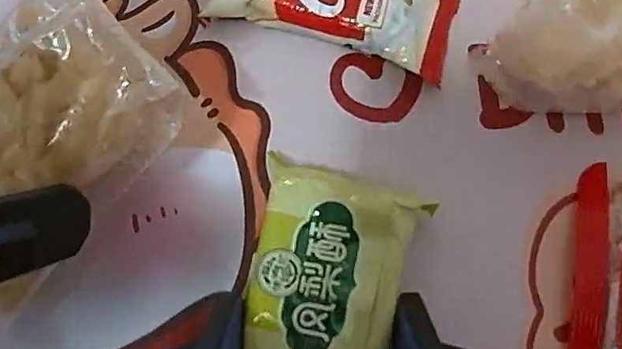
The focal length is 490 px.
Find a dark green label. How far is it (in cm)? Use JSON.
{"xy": [323, 293], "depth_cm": 11.3}
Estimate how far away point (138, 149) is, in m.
0.128
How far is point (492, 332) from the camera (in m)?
0.125
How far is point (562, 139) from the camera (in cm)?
14.2
